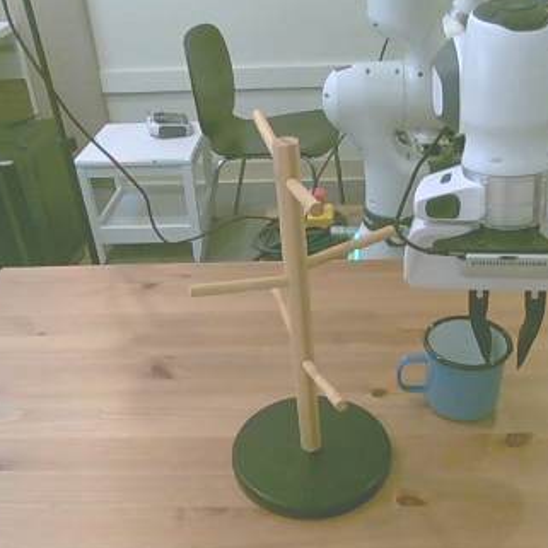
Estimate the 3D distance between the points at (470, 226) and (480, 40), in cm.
16.1
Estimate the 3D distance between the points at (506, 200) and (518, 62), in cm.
11.3
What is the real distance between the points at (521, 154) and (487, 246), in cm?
10.3
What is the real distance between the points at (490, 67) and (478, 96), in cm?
2.5
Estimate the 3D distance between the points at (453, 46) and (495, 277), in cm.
21.7
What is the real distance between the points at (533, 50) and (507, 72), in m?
0.024
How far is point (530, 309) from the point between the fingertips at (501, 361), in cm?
7.6
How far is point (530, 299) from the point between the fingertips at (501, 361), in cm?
8.7
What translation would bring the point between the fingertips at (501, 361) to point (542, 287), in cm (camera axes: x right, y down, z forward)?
1.7, -7.5, -7.4
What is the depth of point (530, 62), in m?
0.511
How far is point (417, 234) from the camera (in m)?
0.627
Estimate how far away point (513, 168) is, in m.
0.554
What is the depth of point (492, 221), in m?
0.584
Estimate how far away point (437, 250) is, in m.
0.640
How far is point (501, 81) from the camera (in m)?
0.523
